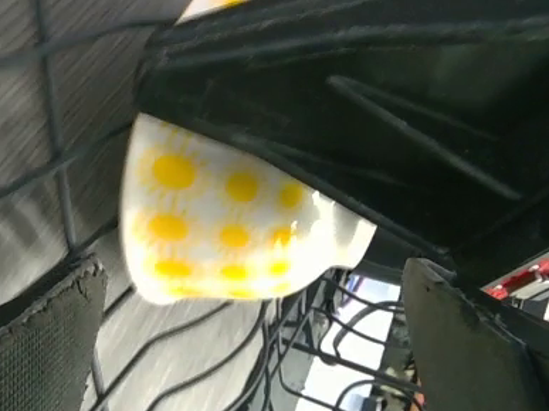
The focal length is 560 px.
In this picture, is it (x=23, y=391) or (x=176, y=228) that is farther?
(x=176, y=228)

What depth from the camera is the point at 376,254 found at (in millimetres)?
453

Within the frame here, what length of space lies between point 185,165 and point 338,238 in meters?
0.05

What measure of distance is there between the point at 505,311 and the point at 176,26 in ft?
0.26

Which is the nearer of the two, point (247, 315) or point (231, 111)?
point (231, 111)

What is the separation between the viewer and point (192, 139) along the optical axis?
137 mm

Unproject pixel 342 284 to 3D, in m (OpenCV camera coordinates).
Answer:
(0.060, 0.069, 0.491)

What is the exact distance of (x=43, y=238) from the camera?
154 mm

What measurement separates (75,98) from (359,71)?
0.295 ft

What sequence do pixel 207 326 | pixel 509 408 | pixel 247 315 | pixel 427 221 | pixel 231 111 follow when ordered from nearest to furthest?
pixel 509 408 < pixel 231 111 < pixel 427 221 < pixel 207 326 < pixel 247 315

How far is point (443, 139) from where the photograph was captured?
0.11 meters

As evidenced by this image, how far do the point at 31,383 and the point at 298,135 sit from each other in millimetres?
67

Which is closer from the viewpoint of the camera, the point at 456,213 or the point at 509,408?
the point at 509,408

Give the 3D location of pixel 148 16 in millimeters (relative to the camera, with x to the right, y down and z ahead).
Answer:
(-40, -61, 176)

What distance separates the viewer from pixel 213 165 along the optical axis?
5.47 inches

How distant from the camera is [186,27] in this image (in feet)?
0.34

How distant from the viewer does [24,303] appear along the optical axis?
10.4cm

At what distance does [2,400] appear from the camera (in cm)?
8.6

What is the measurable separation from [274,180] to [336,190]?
2.4 centimetres

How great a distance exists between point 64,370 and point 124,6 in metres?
0.11

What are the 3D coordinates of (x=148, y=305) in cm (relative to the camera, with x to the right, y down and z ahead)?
(-4.9, 3.9, 21.7)

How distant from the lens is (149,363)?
8.96 inches

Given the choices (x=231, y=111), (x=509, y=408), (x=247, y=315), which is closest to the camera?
(x=509, y=408)
